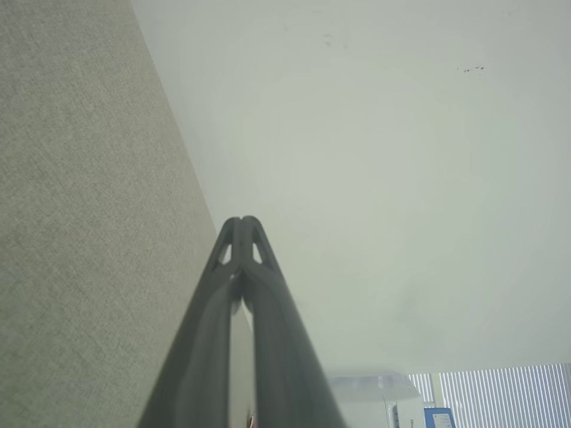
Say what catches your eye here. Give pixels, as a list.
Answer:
- white box [379, 397]

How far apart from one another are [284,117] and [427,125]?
0.28 metres

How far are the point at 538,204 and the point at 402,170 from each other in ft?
1.11

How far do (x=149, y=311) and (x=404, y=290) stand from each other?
2.620ft

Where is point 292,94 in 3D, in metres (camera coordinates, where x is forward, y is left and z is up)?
(0.550, -0.012, 0.227)

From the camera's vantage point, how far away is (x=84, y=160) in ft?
0.62

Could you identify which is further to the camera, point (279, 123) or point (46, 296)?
point (279, 123)

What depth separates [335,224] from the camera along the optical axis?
743mm

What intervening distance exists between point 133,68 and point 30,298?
0.24m

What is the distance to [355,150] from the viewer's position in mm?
625

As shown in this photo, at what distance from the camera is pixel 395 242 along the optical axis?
777mm

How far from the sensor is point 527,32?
0.50 m

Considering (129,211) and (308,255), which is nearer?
(129,211)

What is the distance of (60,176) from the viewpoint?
0.549 feet

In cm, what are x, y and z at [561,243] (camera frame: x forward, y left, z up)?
(77.4, -68.3, -7.3)

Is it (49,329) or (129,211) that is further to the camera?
(129,211)

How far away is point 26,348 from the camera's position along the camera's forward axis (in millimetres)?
136

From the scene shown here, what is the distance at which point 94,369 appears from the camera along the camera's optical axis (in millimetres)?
179
